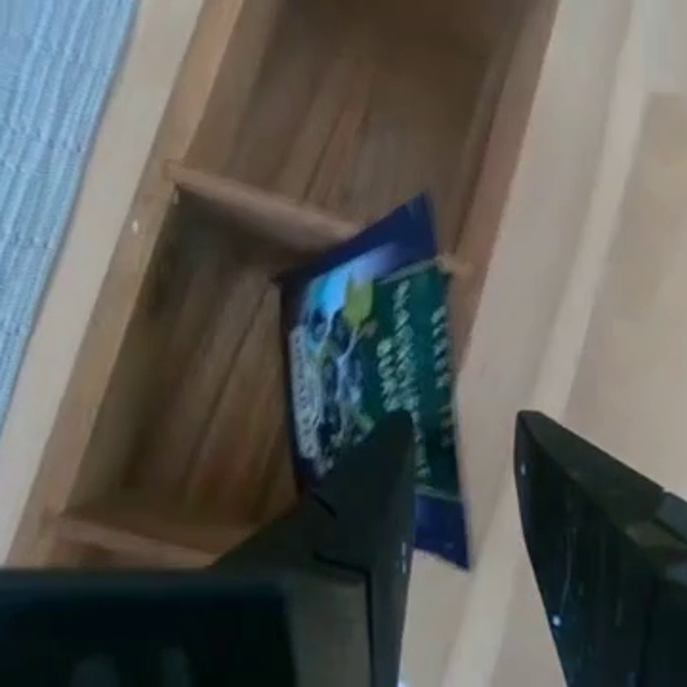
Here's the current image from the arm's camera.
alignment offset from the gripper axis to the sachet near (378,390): 1.3 cm left; 0.4 cm up
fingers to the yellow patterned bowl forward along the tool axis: Yellow patterned bowl not visible
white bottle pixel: No white bottle in view
